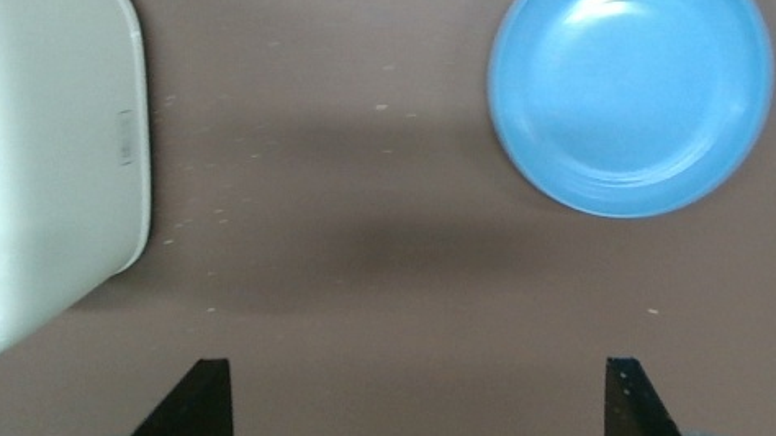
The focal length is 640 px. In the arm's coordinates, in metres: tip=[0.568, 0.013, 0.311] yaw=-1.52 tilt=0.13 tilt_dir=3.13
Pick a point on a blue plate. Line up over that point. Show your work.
Blue plate: pixel (631, 74)
Going straight down, the gripper lands at: (450, 122)
Offset right in the image ~ 0.132 m
Offset up in the image ~ 0.035 m
Image right, in the arm's axes = (cos(yaw), sin(yaw)) = (cos(-1.52), sin(-1.52)) = (0.051, -0.999)
Image up, in the arm's axes = (-sin(yaw), cos(yaw)) = (0.999, 0.051)
Move = offset right * image right + offset up * image up = 0.132 * (0.051, -0.999) + 0.035 * (0.999, 0.051) = (0.042, -0.130) m
Target = tip + move = (0.568, 0.013) + (0.042, -0.130) = (0.610, -0.117) m
Length of the move = sqrt(0.042**2 + (-0.130)**2) = 0.137 m
Lined up already (within 0.02 m)? 0.137 >= 0.02, so no
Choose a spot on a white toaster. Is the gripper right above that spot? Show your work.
White toaster: pixel (38, 68)
Going straight down, the gripper lands at: (450, 122)
Offset right in the image ~ -0.220 m
Offset up in the image ~ 0.060 m
Image right, in the arm's axes = (cos(yaw), sin(yaw)) = (cos(-1.52), sin(-1.52)) = (0.051, -0.999)
Image up, in the arm's axes = (-sin(yaw), cos(yaw)) = (0.999, 0.051)
Move = offset right * image right + offset up * image up = -0.220 * (0.051, -0.999) + 0.060 * (0.999, 0.051) = (0.049, 0.223) m
Target = tip + move = (0.568, 0.013) + (0.049, 0.223) = (0.617, 0.236) m
Length of the move = sqrt(0.049**2 + 0.223**2) = 0.228 m
Lined up (within 0.02 m)? 0.228 >= 0.02, so no
